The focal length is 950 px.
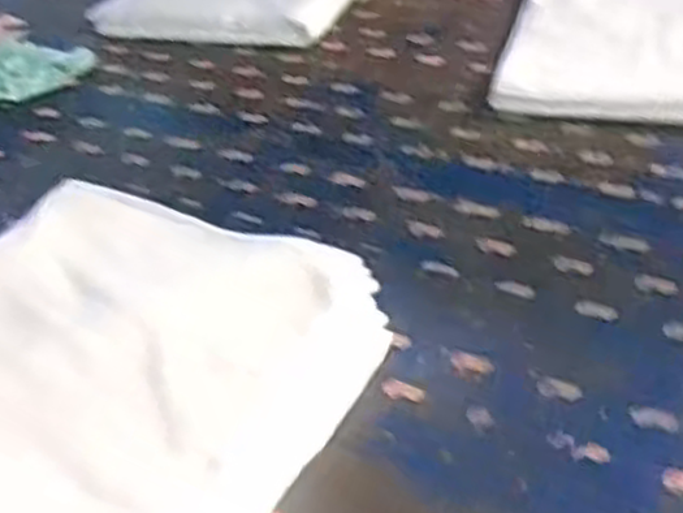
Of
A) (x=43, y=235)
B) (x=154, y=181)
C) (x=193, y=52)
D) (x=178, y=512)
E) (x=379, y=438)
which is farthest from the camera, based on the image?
(x=193, y=52)

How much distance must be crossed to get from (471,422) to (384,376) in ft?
0.287

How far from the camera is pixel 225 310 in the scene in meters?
0.835

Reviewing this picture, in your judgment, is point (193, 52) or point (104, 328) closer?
point (104, 328)

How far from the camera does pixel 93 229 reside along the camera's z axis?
0.900 metres

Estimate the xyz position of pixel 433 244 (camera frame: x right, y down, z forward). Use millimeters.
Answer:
(93, -13, 955)

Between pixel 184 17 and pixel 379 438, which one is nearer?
pixel 379 438

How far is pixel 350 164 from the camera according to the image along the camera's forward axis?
43.49 inches

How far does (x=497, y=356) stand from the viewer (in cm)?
82.1

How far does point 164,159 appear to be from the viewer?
1.173 metres

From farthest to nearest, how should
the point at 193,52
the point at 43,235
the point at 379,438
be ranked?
1. the point at 193,52
2. the point at 43,235
3. the point at 379,438

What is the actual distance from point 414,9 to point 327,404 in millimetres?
815

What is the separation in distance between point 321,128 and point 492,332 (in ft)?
1.449

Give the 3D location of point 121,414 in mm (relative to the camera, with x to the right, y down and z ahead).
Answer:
(-169, 121, 747)

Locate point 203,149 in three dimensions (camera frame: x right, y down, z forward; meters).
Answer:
(-0.170, -0.133, 1.174)

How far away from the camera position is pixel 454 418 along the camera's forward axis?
0.777 metres

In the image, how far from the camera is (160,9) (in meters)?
1.475

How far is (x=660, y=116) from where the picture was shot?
1078 millimetres

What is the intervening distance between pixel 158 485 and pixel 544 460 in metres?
0.288

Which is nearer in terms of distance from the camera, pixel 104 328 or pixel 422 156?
pixel 104 328

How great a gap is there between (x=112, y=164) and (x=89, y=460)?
1.731 feet

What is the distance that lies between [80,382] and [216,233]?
201mm

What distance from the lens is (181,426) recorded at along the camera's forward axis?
2.463 feet
